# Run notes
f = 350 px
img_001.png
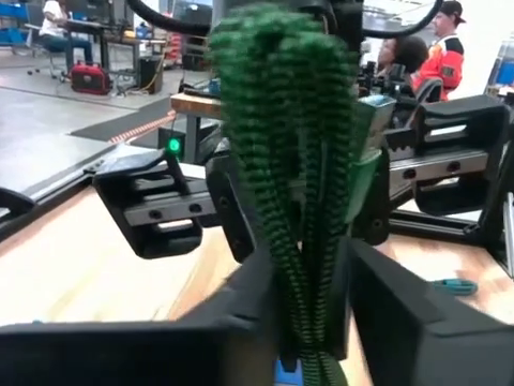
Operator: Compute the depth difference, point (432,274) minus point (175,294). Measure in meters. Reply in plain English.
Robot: From the viewpoint, point (432,274) is farther than point (175,294) by approximately 0.084 metres.
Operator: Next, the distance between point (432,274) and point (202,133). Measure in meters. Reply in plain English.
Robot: The actual distance between point (432,274) and point (202,133) is close to 1.593 metres.
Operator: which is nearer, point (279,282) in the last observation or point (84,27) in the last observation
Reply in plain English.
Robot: Of point (279,282) in the last observation and point (84,27) in the last observation, the shallower in depth is point (279,282) in the last observation.
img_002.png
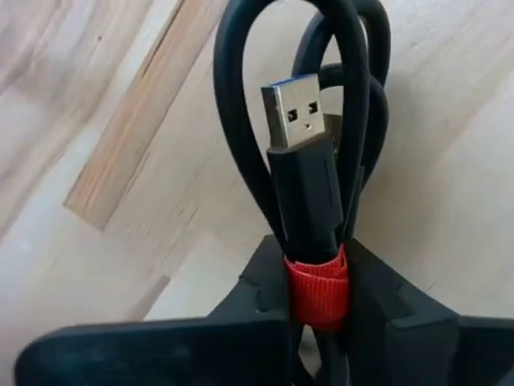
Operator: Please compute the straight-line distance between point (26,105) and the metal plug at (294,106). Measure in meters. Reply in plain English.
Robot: Measured point to point, point (26,105) and the metal plug at (294,106) are 0.090 metres apart.
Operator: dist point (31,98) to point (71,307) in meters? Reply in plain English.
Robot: Between point (31,98) and point (71,307), the distance is 0.070 metres.
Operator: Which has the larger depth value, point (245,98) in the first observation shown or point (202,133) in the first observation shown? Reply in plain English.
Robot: Given point (245,98) in the first observation shown and point (202,133) in the first observation shown, the farther one from the lens is point (202,133) in the first observation shown.
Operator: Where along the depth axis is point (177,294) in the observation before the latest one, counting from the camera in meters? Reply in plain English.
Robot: Looking through the camera, point (177,294) in the observation before the latest one is about 0.412 metres away.
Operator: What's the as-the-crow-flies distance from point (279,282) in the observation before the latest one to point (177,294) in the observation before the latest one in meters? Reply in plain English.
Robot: The 3D distance between point (279,282) in the observation before the latest one and point (177,294) in the observation before the latest one comes to 0.356 metres.
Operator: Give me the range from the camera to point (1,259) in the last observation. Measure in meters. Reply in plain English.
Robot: The camera depth at point (1,259) in the last observation is 0.125 metres.
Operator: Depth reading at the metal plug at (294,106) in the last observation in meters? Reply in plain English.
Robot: The metal plug at (294,106) in the last observation lies at roughly 0.065 metres from the camera.
